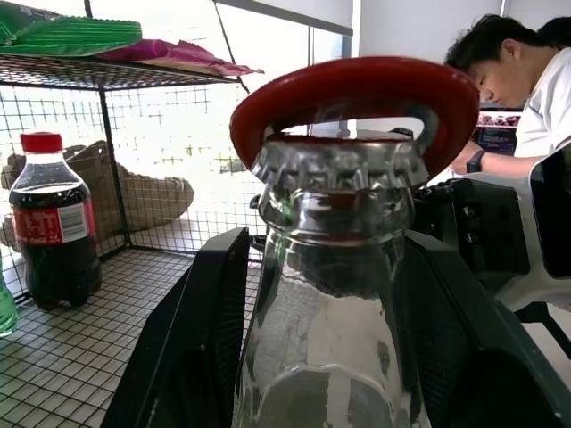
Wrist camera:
Report the depth value at the spot at 159,45.
[1] 9.7 cm [2] 20.3 cm
Answer:
[2] 20.3 cm
Estimate how far from the lens the spot at 31,167 is.
[1] 18.0 cm [2] 11.2 cm [3] 28.9 cm
Answer:
[3] 28.9 cm
What is the distance between the spot at 63,53 and the spot at 31,167, measured point to point?
[1] 16.9 cm [2] 9.3 cm [3] 30.9 cm
Answer:
[1] 16.9 cm
I'd like the distance from the camera to the spot at 65,242.
[1] 29.8 cm [2] 17.0 cm [3] 9.7 cm
Answer:
[1] 29.8 cm
Depth to the spot at 7,356, please.
[1] 25.9 cm [2] 18.0 cm
Answer:
[1] 25.9 cm
Along the viewing direction, how far away is the spot at 63,53?
[1] 16.4 cm [2] 8.4 cm
Answer:
[1] 16.4 cm
